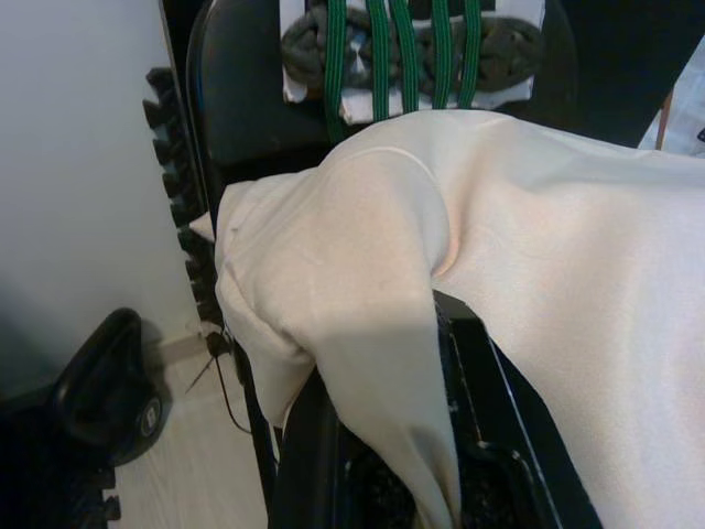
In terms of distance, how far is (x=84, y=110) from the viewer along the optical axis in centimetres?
55.2

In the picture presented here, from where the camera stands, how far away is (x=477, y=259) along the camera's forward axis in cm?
10.9

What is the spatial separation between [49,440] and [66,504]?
0.365 feet

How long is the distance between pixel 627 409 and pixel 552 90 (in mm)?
493

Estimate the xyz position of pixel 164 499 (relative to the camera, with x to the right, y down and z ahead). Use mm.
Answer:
(-344, 415, 788)

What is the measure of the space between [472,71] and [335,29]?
0.454ft

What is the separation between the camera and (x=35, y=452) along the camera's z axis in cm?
77.5

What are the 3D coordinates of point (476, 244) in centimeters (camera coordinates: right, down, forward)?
(2.9, -0.5, 11.1)

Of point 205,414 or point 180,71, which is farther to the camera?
point 205,414

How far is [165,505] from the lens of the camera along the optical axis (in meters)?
0.78

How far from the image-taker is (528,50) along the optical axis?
1.388 ft

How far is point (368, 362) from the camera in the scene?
0.198 feet

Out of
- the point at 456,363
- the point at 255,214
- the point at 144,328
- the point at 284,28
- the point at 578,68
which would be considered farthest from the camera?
the point at 144,328

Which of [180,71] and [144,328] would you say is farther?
[144,328]

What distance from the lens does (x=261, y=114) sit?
403 millimetres

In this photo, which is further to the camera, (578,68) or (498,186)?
(578,68)

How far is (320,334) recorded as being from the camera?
6.4cm

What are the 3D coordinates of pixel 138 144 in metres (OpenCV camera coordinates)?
(-0.303, -0.166, 0.612)

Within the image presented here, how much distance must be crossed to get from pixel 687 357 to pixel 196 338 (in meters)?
0.97

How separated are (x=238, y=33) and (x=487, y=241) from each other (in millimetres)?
348

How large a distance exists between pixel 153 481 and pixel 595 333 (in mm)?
911

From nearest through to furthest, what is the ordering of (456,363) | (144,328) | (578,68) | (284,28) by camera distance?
1. (456,363)
2. (284,28)
3. (578,68)
4. (144,328)

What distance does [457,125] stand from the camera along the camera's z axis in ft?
0.48
